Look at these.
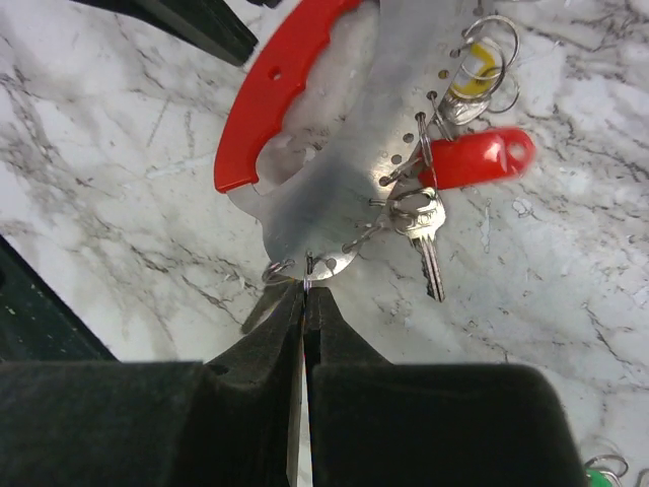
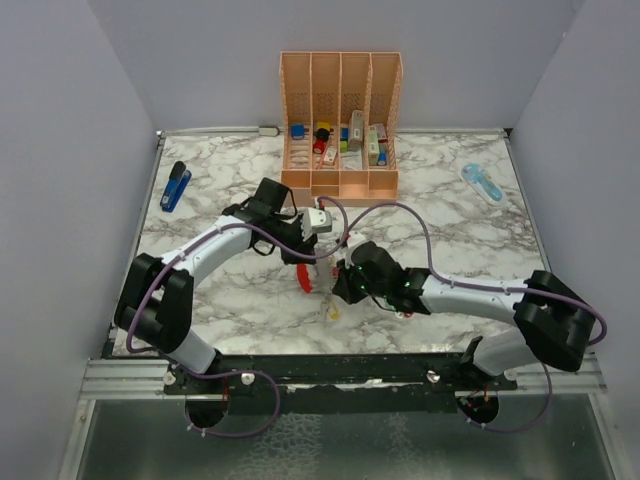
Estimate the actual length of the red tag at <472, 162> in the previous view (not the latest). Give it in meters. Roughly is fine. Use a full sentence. End to end, the red tag at <472, 162> in the previous view (not the latest) spans about 0.04 meters.
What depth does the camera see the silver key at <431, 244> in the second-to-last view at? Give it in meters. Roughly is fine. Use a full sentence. Looking through the camera, the silver key at <431, 244> in the second-to-last view is about 0.18 meters away.
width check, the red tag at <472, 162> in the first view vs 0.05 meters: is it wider Nope.
